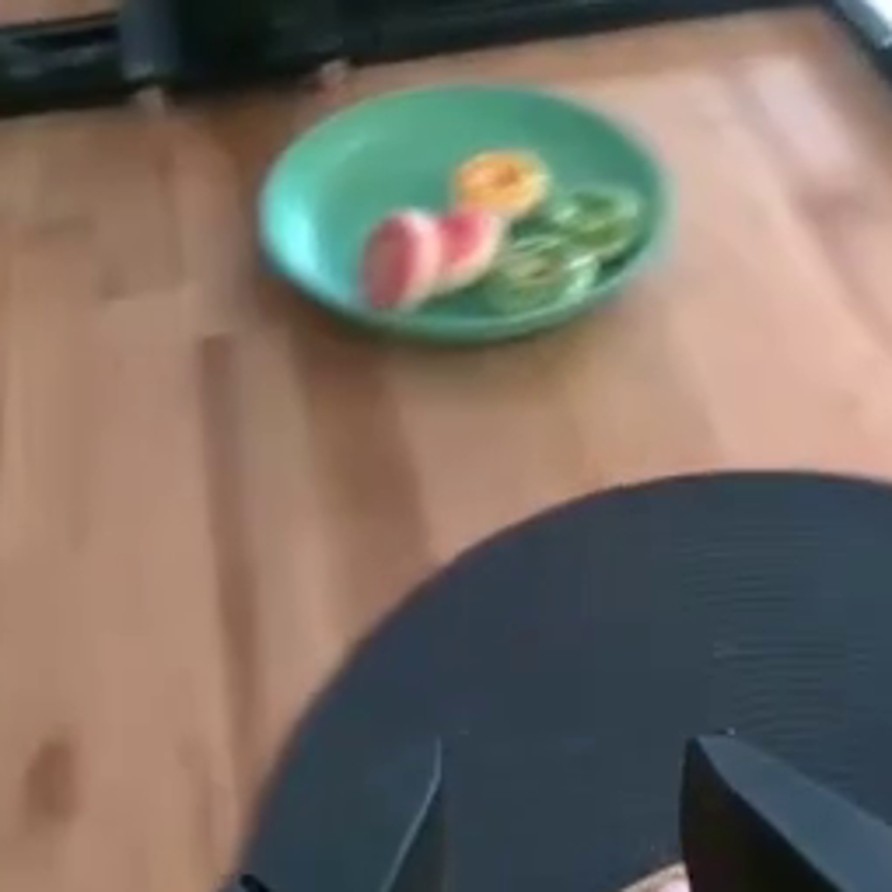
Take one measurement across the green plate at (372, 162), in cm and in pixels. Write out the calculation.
Actual span ~ 19.7 cm
Edges: (260, 213), (666, 213)
Span in the image = 666 - 260 = 406 px
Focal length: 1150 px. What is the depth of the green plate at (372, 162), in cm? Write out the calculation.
Depth = focal length * actual span / span in the image = 1150 * 19.7 / 406 = 55.8 cm
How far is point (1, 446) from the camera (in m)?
0.51
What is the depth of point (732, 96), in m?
0.65
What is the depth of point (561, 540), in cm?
46.0
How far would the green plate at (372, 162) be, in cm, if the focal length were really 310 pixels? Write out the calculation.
Depth = focal length * actual span / span in the image = 310 * 19.7 / 406 = 15.0 cm
